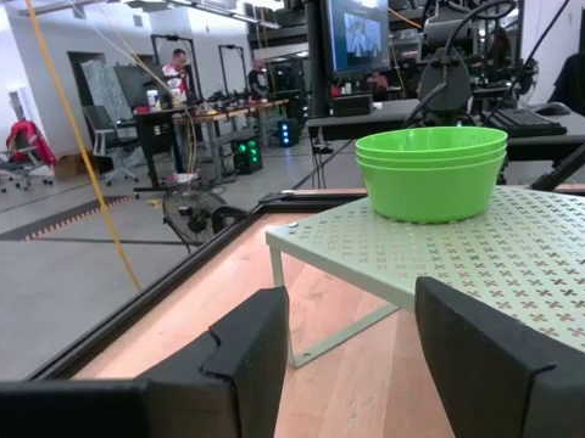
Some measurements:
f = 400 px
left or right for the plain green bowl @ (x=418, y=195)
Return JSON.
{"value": "right"}
